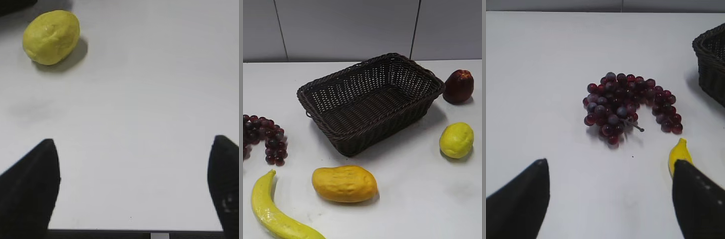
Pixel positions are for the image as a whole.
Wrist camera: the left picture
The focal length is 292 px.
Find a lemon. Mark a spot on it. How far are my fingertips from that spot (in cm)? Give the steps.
Where the fingertips would meet: at (136, 162), depth ≈ 12.1 cm
Lemon: at (51, 36), depth ≈ 40.3 cm
Ahead = object depth - fingertip depth = 40.3 - 12.1 = 28.2 cm
Right of the fingertips ≈ -11.9 cm
Down from the fingertips ≈ -11.3 cm
Distance = √(ahead² + right² + down²) = √(28.2² + (-11.9)² + (-11.3)²) = 32.6 cm
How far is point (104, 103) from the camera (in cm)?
40.2
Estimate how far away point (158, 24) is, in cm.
50.1
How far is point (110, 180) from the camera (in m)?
0.338
